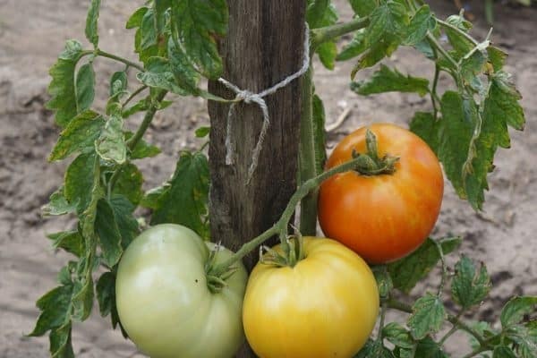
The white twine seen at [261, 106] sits 0.73 meters from the camera.
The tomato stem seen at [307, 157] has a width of 0.01 meters.
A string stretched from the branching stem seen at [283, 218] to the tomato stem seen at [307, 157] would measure 0.07 meters.
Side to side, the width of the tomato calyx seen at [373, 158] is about 0.03 meters.
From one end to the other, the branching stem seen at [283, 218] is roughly 0.11 meters.
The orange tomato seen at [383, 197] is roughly 0.08 meters across.
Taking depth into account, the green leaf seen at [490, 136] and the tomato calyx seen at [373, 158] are 0.07 meters apart.
